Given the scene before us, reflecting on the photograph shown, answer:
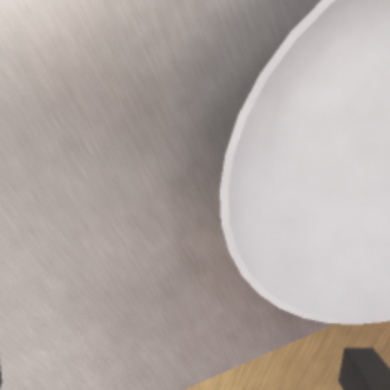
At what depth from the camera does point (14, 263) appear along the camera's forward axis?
0.723ft

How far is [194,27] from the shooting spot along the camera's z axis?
0.613 feet

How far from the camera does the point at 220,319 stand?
27.3 centimetres

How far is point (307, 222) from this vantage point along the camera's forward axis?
0.789 feet

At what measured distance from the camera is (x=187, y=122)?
20.6cm

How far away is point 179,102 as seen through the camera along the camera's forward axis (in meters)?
0.20

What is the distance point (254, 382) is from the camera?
1.021 feet

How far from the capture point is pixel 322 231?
24.5cm

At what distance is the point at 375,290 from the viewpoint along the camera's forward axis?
0.813ft

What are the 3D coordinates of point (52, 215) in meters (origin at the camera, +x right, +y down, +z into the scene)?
(-0.063, 0.009, 0.212)
